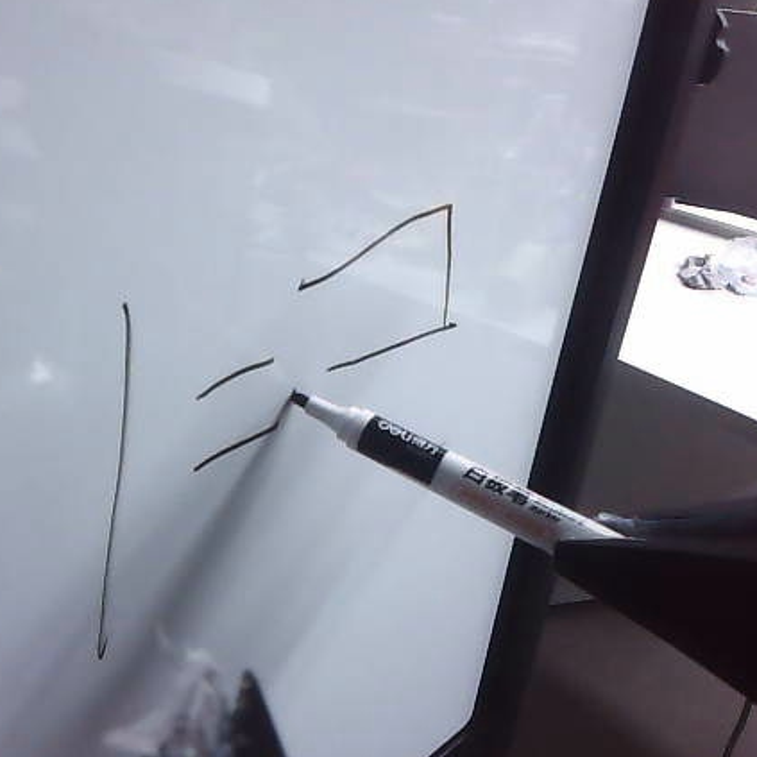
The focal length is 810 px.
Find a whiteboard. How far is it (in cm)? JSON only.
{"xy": [8, 151], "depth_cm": 19.1}
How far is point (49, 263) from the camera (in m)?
0.209
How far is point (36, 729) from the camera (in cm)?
27.2
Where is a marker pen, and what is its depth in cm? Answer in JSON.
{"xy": [532, 518], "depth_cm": 25.4}
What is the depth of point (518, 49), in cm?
31.1
